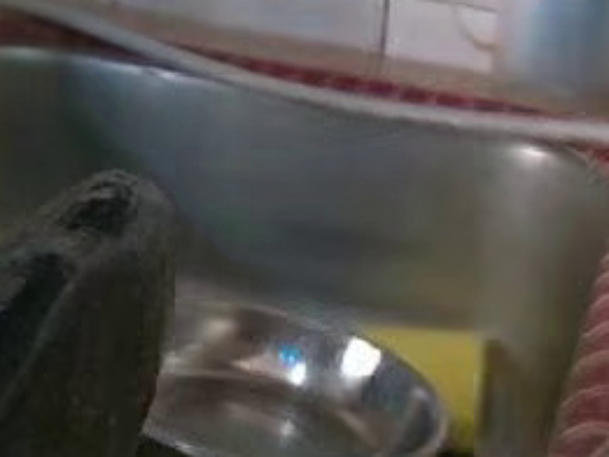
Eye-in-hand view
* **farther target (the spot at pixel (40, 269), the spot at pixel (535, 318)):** the spot at pixel (535, 318)
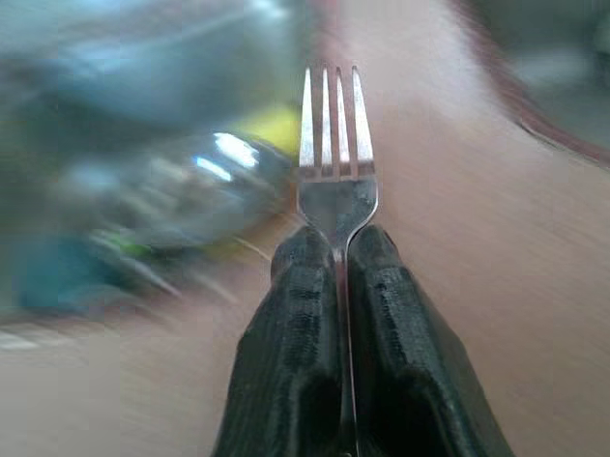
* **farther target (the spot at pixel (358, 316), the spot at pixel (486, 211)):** the spot at pixel (486, 211)
